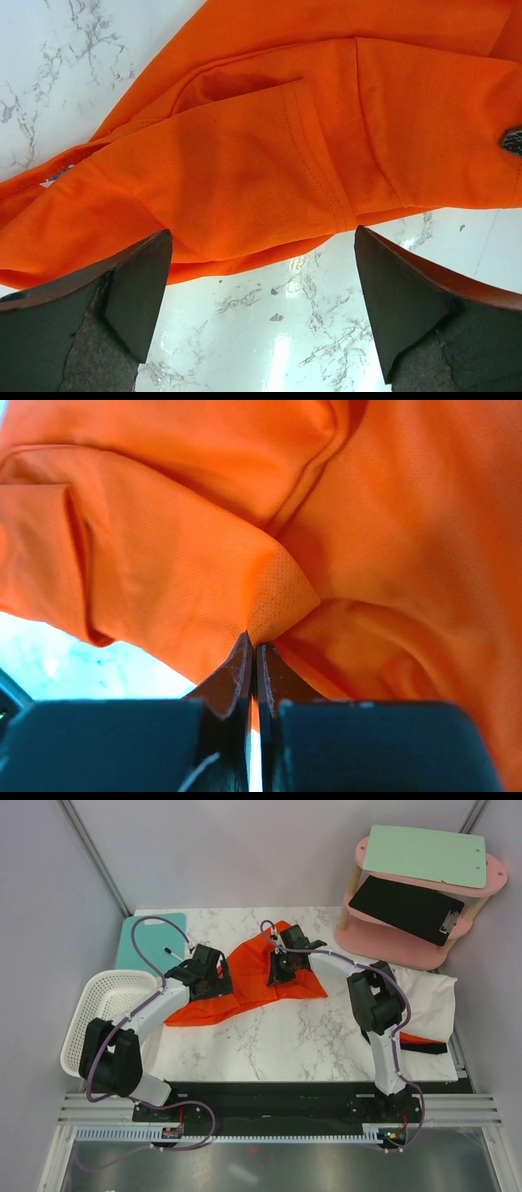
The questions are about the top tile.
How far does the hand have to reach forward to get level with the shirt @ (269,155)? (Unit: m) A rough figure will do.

0.06 metres

